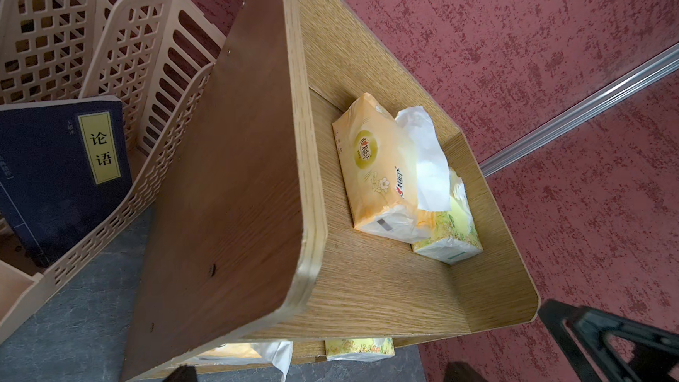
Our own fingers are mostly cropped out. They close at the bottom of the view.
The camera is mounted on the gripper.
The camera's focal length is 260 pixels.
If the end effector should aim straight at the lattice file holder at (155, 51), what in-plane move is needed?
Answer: left: 0.210 m and up: 0.127 m
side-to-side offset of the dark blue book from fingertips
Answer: left: 0.290 m
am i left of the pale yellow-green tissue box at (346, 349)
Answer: yes
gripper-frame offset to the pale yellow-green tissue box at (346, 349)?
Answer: right: 0.030 m, down: 0.178 m and forward: 0.159 m
